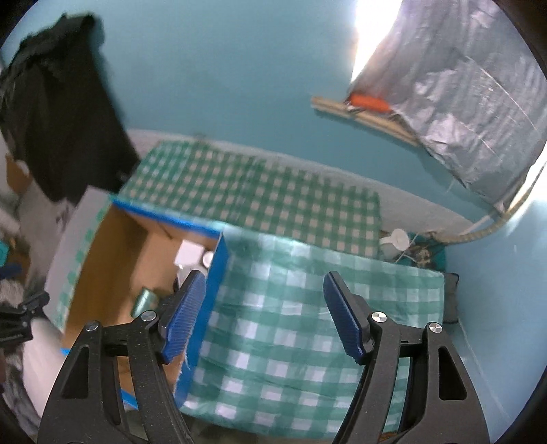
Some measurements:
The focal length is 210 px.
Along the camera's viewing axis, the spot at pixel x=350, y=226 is 809 millimeters out.
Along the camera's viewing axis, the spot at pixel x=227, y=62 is 556 millimeters out.
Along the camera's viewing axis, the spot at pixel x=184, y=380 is 227 millimeters out.
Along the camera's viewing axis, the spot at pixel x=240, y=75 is 593 millimeters out.
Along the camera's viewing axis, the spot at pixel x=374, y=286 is 370 millimeters out.
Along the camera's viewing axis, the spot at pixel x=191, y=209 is 822 millimeters out.
